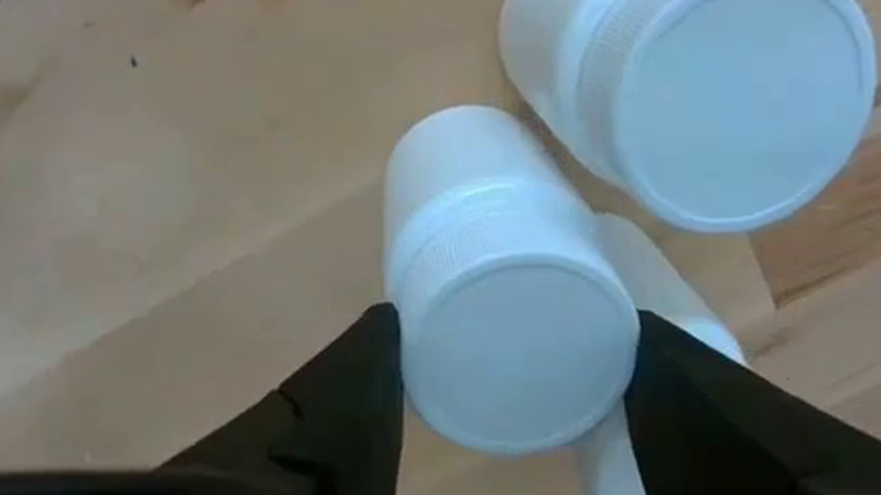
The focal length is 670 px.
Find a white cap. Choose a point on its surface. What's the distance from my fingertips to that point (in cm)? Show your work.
Where the fingertips would meet: at (524, 345), depth ≈ 11.0 cm
White cap: at (506, 292), depth ≈ 9.2 cm
Ahead = object depth - fingertip depth = 9.2 - 11.0 = -1.8 cm
Right of the fingertips ≈ -0.4 cm
Down from the fingertips ≈ -1.0 cm
Total distance = √(ahead² + right² + down²) = √((-1.8)² + (-0.4)² + (-1.0)²) = 2.1 cm
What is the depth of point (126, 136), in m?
0.15
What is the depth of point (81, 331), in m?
0.17
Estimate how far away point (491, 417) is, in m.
0.10
